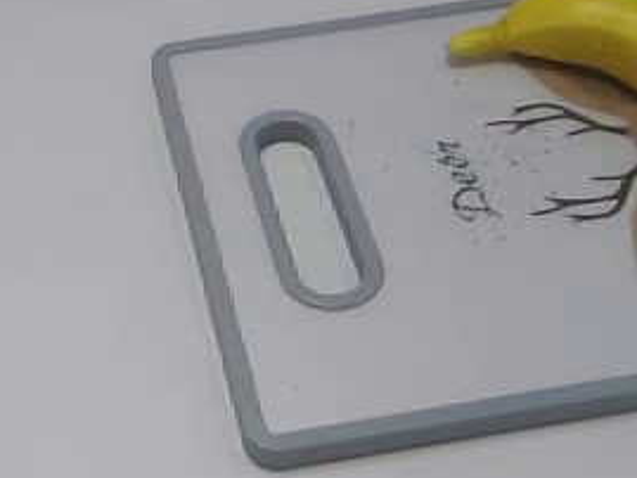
Measured from the camera, the spot at (103, 65) is 53cm away.
A string stretched from the spot at (145, 323) to the spot at (10, 235) would measure 7cm.
The depth of the spot at (216, 410) is 40cm.
For the spot at (209, 145) versus the spot at (536, 386), the deeper object is the spot at (209, 145).
The camera sees the spot at (145, 323) at a depth of 43cm.
distance from the spot at (209, 145) to the spot at (536, 386) is roughly 17cm
